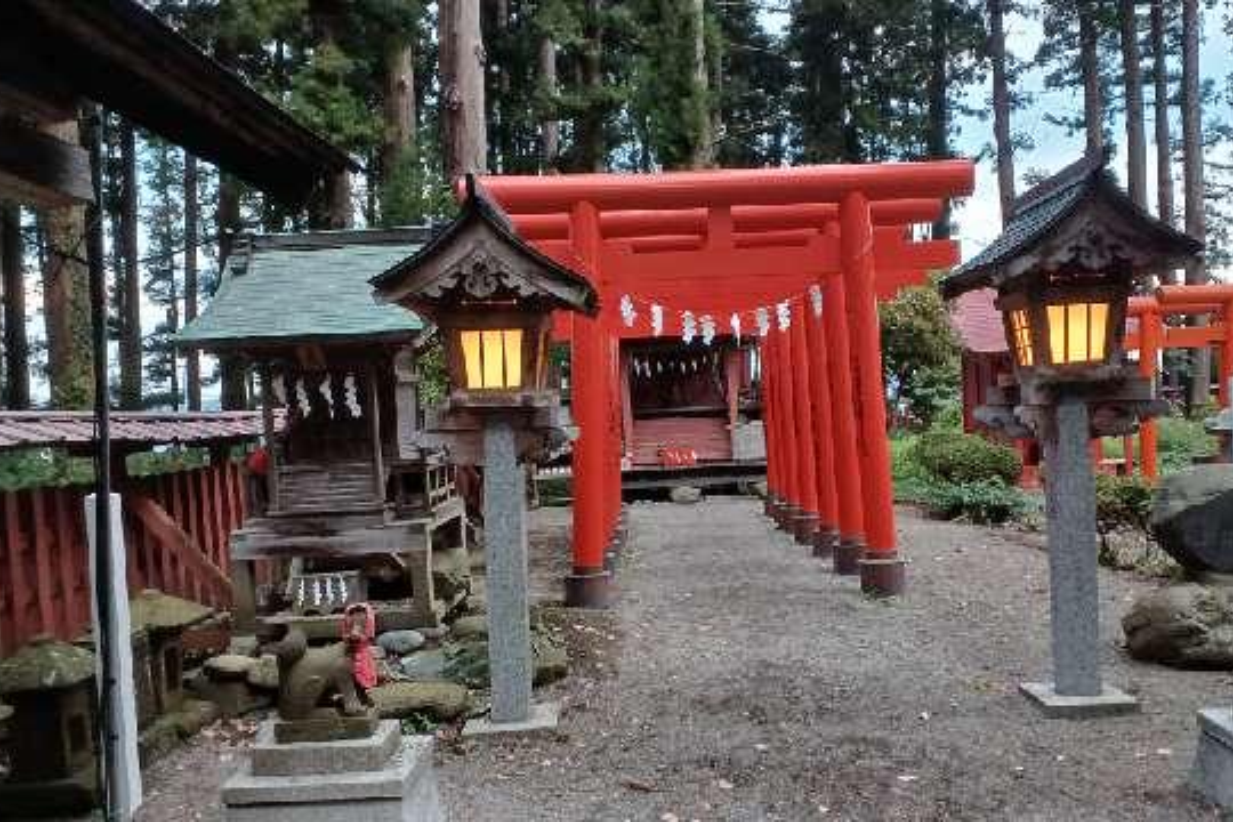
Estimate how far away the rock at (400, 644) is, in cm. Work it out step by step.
Endpoints: (376, 642), (425, 642)
Actual size ~ 37.5 cm
Size in the image = 425 - 376 = 49 px
Focal length ~ 1060 px
Distance from the camera = focal length * actual size / size in the image = 1060 * 37.5 / 49 = 811.2 cm
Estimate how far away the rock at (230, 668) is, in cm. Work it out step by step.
Endpoints: (202, 666), (252, 668)
Actual size ~ 33.0 cm
Size in the image = sqrt((252 - 202)**2 + (668 - 666)**2) = 50 px
Distance from the camera = focal length * actual size / size in the image = 1060 * 33.0 / 50 = 699.6 cm
